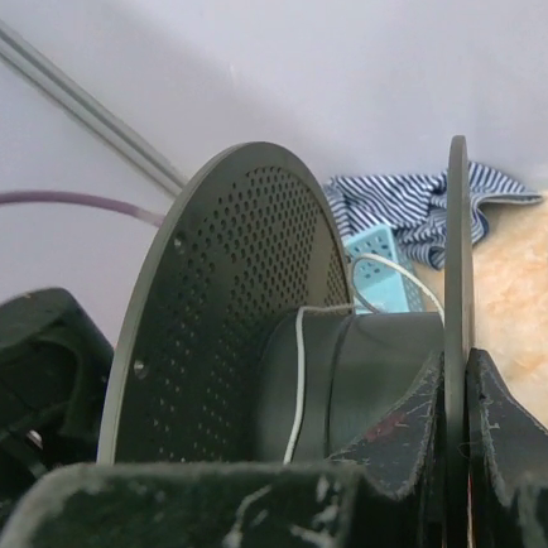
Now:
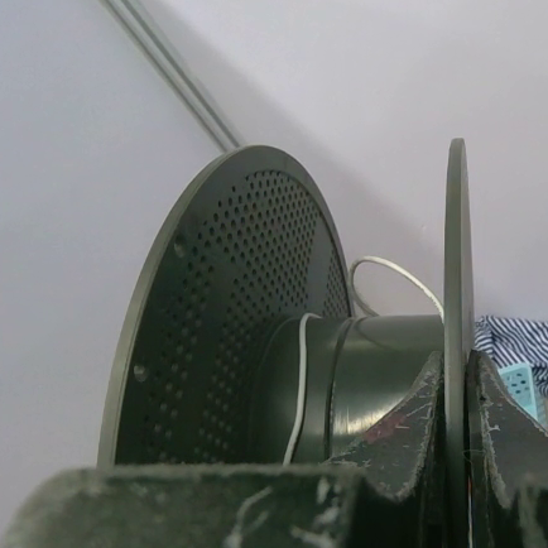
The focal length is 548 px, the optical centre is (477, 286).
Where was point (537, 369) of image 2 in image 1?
[401, 230]
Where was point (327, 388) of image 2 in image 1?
moved
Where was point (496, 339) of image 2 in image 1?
[351, 202]
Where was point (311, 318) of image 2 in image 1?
moved
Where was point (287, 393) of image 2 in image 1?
moved
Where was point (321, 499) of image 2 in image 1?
on the gripper
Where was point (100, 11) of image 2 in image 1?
out of view
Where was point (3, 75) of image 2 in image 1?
out of view
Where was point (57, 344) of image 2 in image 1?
out of view
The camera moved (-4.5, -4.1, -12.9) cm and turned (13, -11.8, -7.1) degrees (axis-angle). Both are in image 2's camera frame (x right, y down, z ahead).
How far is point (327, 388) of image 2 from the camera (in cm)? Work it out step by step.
Match in image 1: it moved, so can't triangulate
Estimated depth ≈ 15.5 cm
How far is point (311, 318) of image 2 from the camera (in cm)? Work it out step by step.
Match in image 1: it moved, so can't triangulate
Estimated depth ≈ 17.5 cm
